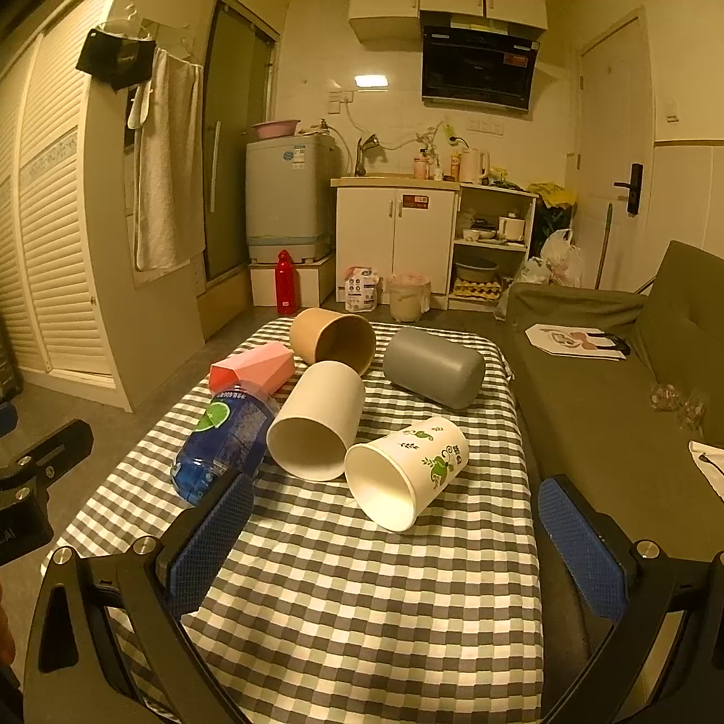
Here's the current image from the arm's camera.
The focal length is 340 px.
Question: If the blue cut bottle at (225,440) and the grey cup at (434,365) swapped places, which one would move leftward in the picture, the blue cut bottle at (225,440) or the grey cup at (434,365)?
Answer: the grey cup

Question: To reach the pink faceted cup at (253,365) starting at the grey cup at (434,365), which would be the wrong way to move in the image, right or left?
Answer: right

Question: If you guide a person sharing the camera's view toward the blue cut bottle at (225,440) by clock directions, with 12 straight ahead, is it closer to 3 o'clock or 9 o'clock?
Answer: 9 o'clock

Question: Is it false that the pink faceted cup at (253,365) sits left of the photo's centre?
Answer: no

